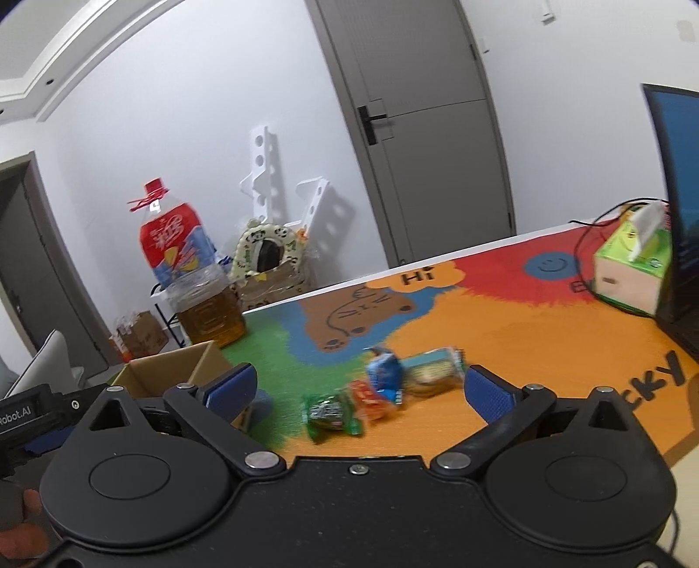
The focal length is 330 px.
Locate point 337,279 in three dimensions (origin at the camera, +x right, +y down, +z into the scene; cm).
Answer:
(-14.1, -5.9, 209.6)

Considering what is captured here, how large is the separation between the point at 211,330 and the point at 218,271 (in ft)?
0.31

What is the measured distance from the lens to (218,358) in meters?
0.31

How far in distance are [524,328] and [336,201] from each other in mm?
1665

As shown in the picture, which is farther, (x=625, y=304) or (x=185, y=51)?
(x=185, y=51)

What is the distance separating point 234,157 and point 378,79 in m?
0.95

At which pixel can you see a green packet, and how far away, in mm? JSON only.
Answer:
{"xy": [331, 413], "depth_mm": 280}

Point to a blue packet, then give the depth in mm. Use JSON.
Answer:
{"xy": [385, 372], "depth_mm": 301}

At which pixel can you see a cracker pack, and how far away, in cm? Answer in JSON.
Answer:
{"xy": [432, 372], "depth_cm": 30.0}

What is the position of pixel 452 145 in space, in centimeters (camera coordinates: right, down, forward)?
(54.3, -83.0, 171.0)

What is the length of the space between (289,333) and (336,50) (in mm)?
1707

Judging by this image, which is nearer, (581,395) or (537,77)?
(581,395)

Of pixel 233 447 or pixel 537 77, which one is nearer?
pixel 233 447

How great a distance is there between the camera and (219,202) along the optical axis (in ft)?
6.12

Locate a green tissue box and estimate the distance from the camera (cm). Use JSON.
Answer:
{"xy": [628, 265], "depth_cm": 26.8}

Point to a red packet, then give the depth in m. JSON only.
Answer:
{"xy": [369, 395], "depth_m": 0.295}

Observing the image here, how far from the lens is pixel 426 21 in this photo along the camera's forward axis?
1364 mm

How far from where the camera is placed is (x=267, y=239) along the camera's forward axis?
1636 mm

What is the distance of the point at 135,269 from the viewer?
81.54 inches

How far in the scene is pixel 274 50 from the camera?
4.792 feet

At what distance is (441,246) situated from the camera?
1994mm

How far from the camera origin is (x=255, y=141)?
1668 mm

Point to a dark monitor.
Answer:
(681, 196)
